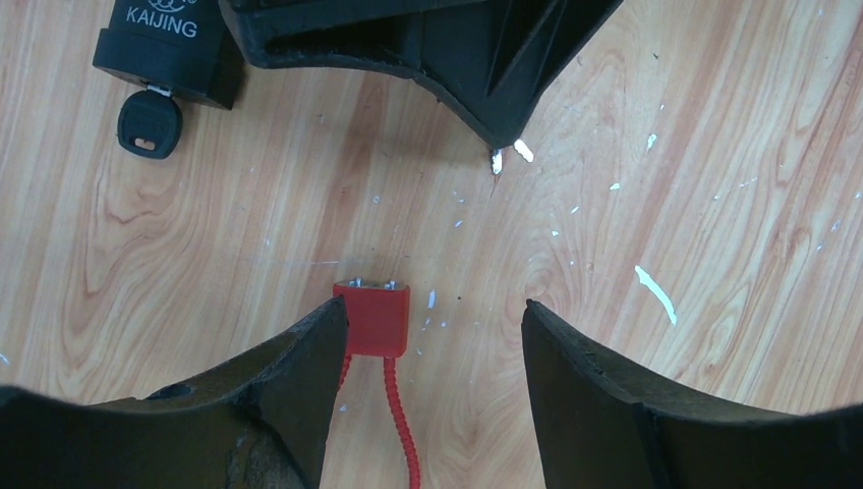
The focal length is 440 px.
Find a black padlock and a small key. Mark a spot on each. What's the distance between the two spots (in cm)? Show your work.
Black padlock: pixel (166, 48), depth ≈ 17.8 cm
Small key: pixel (151, 116), depth ≈ 18.9 cm
Offset across the image ≈ 2.8 cm
Depth offset = 18.9 − 17.8 = 1.1 cm
Straight-line distance = √(offset across the image² + depth offset²) = √(2.8² + 1.1²) = 3.0 cm
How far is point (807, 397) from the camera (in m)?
0.210
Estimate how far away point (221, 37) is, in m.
0.180
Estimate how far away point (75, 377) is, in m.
0.221
